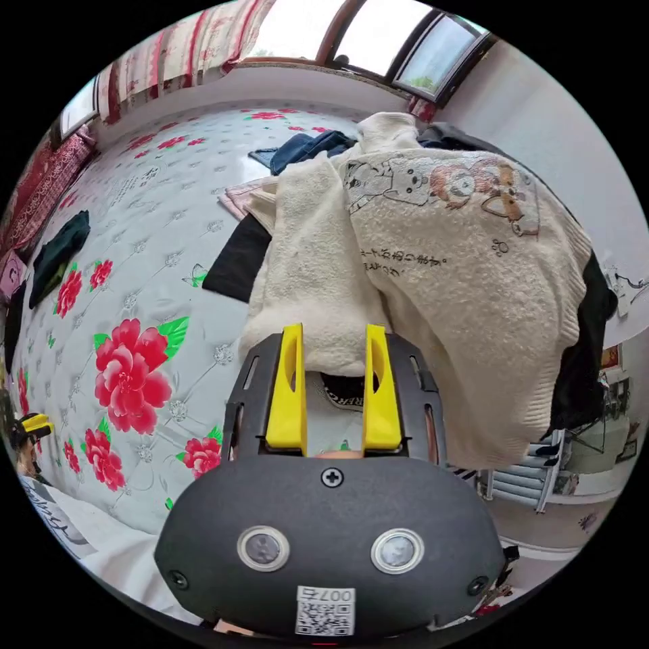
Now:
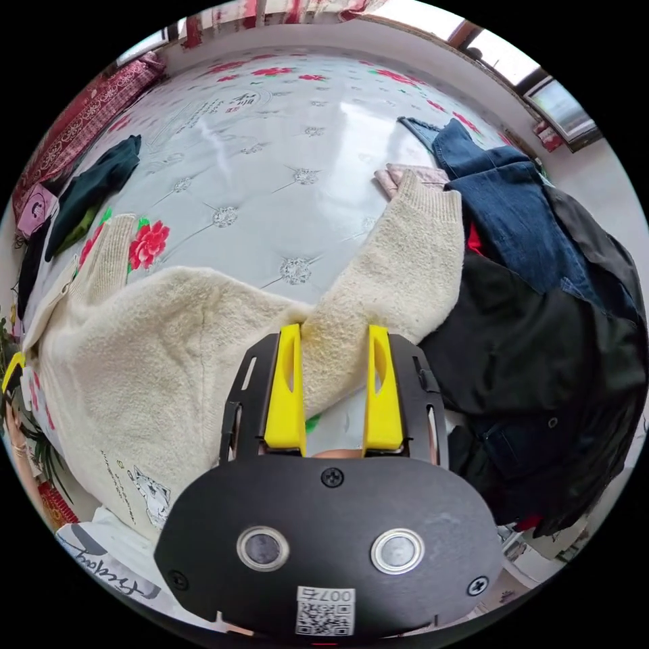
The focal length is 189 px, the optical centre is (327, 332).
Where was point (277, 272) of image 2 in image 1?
[163, 264]
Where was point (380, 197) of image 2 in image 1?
[221, 208]
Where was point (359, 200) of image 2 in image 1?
[208, 215]
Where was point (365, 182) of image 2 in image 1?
[213, 204]
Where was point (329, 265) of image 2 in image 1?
[189, 252]
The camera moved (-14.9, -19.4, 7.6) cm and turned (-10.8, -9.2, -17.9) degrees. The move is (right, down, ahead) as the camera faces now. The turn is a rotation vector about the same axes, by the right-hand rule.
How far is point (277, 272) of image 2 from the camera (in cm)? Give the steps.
Match in image 1: (163, 264)
Lens distortion: too large to triangulate
Depth by eye: about 19.1 cm
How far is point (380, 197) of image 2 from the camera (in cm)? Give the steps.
Match in image 1: (221, 208)
Lens distortion: too large to triangulate
Depth by eye: about 21.1 cm
